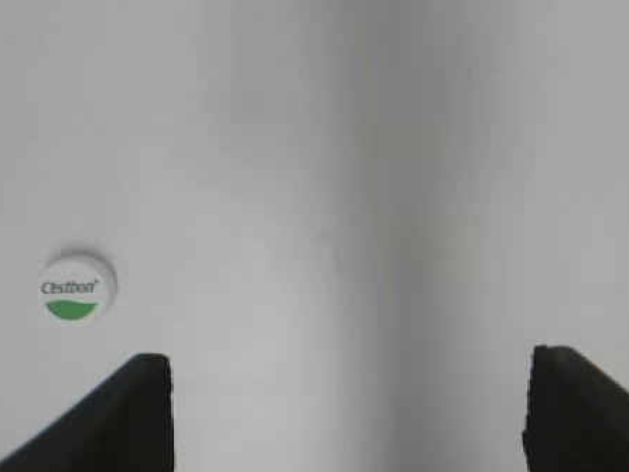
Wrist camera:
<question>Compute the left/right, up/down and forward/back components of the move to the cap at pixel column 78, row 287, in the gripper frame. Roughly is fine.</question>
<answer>11 centimetres left, then 6 centimetres down, then 17 centimetres forward</answer>
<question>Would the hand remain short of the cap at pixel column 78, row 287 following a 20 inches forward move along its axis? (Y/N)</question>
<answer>N</answer>
